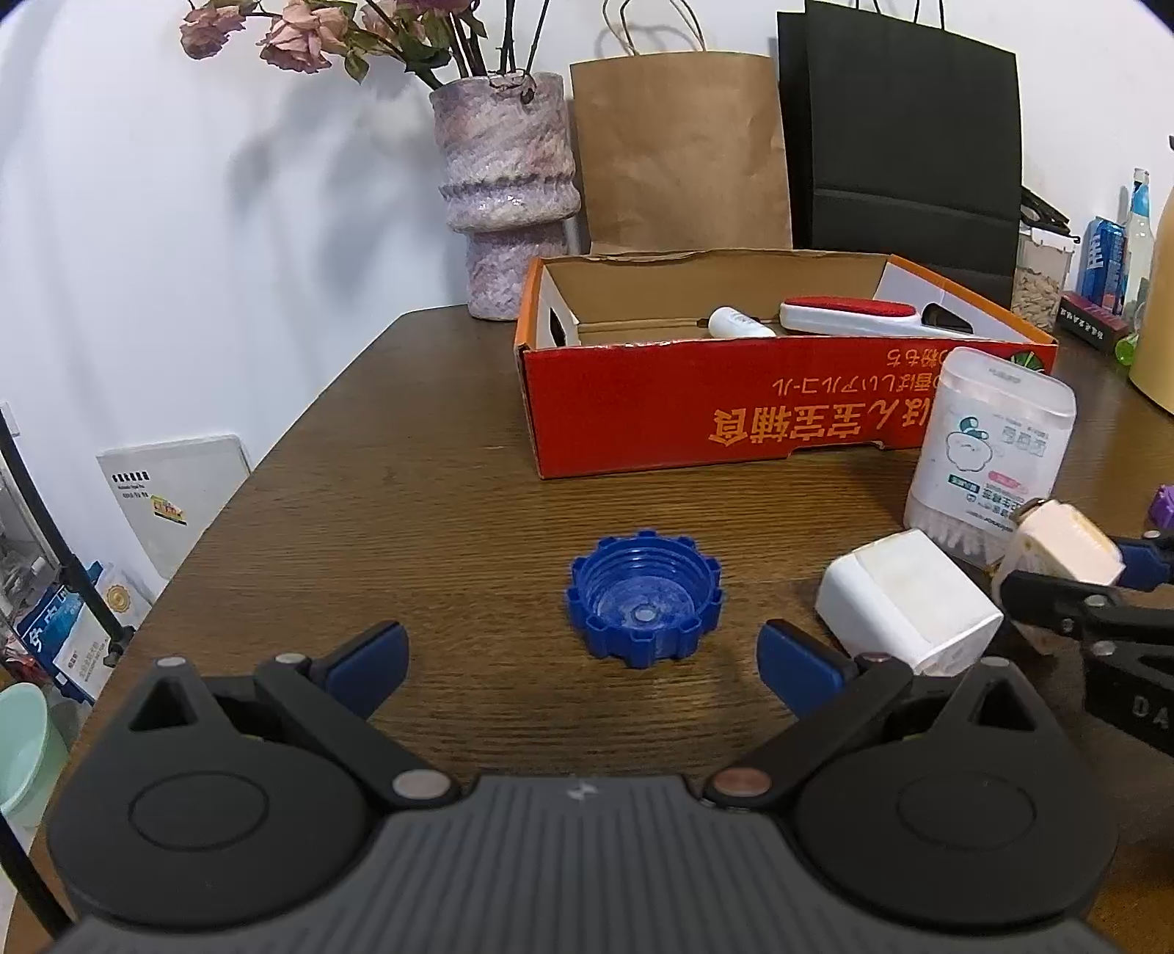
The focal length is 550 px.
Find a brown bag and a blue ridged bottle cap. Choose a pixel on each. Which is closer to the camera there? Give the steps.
Brown bag: pixel (682, 157), depth ~ 44.8 cm
Blue ridged bottle cap: pixel (642, 601), depth ~ 18.9 cm
Compare the depths: 18.9 < 44.8
Closer to the camera: blue ridged bottle cap
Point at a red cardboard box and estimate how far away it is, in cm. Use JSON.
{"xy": [625, 376], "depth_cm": 24.3}
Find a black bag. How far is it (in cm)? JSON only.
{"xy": [899, 114], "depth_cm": 36.1}
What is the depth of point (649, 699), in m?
0.17
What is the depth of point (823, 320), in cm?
38.5
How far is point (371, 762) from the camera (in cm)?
6.2
